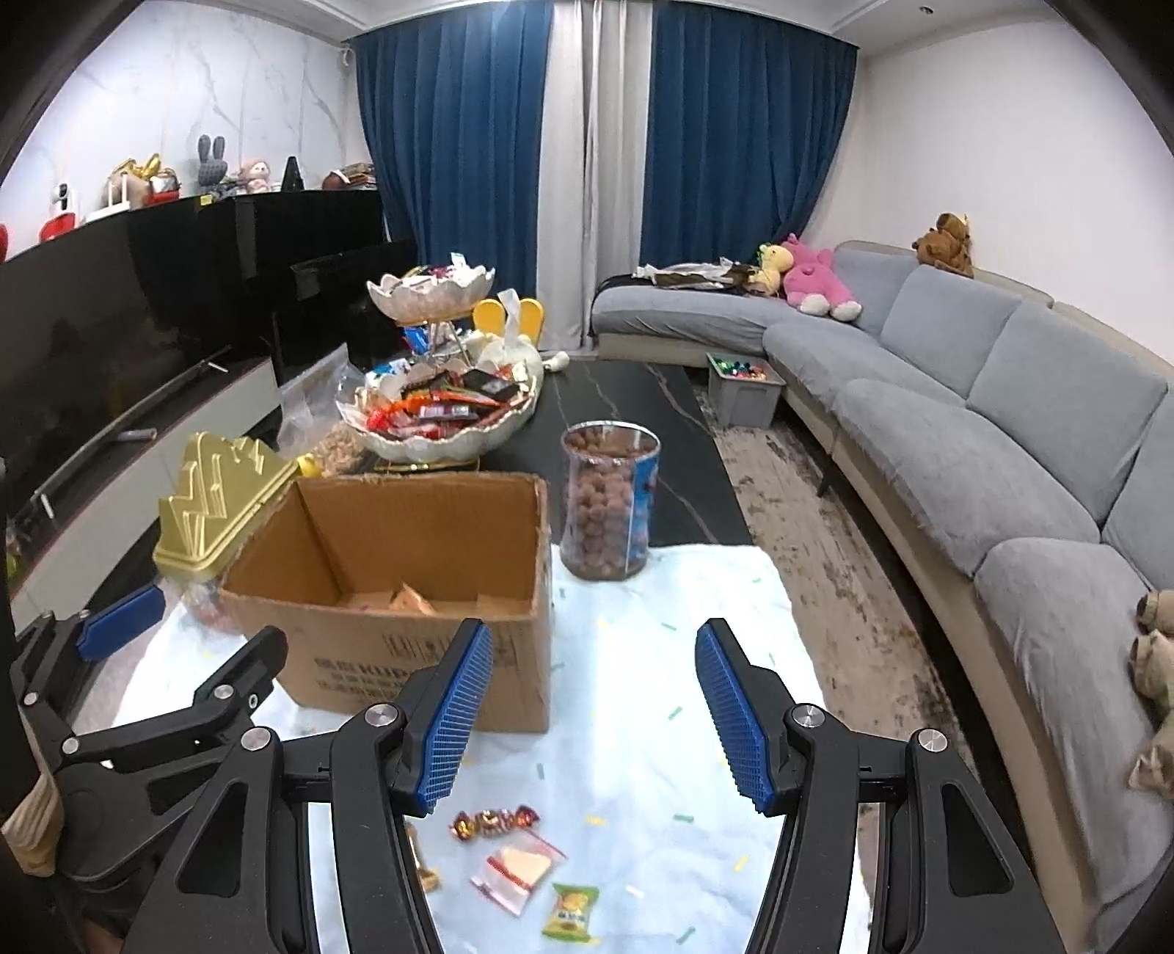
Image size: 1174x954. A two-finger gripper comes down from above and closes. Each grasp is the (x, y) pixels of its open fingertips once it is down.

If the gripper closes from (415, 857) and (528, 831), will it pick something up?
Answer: No

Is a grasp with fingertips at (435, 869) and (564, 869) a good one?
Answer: No

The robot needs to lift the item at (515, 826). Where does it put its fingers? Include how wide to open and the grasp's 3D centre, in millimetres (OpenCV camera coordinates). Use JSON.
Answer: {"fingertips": [[495, 800], [495, 848]], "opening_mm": 39, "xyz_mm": [-69, 225, 256]}

